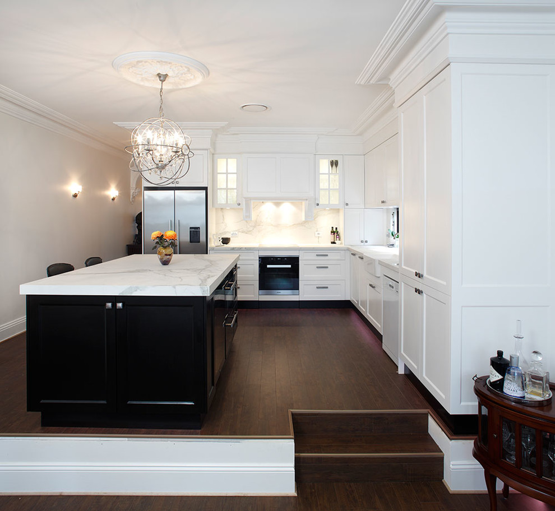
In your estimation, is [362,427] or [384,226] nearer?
[362,427]

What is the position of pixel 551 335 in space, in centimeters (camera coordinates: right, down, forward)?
(159, 47, 225)

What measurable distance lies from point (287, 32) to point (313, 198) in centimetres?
326

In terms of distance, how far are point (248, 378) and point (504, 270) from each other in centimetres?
204

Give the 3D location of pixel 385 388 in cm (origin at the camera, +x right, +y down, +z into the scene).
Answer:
(83, 102, 299)

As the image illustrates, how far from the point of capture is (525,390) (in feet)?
6.30

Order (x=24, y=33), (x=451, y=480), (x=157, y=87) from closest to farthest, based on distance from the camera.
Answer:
1. (x=451, y=480)
2. (x=24, y=33)
3. (x=157, y=87)

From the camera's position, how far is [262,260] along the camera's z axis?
5.68 m

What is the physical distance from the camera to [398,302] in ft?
10.9

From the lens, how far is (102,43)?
2.89 m

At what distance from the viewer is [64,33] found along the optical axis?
9.04ft

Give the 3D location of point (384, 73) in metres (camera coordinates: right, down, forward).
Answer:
(0.91, -1.54, 3.29)

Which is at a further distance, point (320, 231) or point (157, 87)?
point (320, 231)

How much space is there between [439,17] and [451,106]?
0.54m

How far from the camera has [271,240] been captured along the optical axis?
6.25 meters

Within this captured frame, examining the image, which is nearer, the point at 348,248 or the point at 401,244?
the point at 401,244

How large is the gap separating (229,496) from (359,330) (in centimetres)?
278

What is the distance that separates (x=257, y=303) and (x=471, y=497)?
3900mm

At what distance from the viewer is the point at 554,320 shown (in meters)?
2.25

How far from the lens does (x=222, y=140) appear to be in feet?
18.8

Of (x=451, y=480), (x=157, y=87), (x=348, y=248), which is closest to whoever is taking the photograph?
(x=451, y=480)

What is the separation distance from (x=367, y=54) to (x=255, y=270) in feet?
11.0

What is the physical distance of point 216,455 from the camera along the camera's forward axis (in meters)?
2.27
